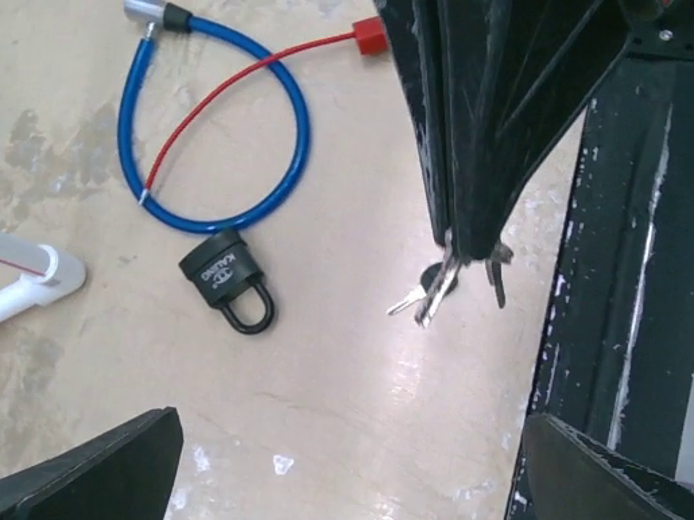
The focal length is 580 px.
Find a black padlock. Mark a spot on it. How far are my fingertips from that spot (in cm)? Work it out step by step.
Where the fingertips would meet: pixel (349, 423), depth ≈ 14.8 cm
Black padlock: pixel (218, 266), depth ≈ 47.7 cm
Ahead = object depth − fingertip depth = 47.7 − 14.8 = 32.9 cm
Right of the fingertips ≈ -12.5 cm
Down from the fingertips ≈ -7.6 cm
Total distance = √(ahead² + right² + down²) = √(32.9² + (-12.5)² + (-7.6)²) = 36.0 cm
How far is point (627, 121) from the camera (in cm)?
47.2
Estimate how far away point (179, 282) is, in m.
0.508
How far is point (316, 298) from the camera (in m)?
0.488
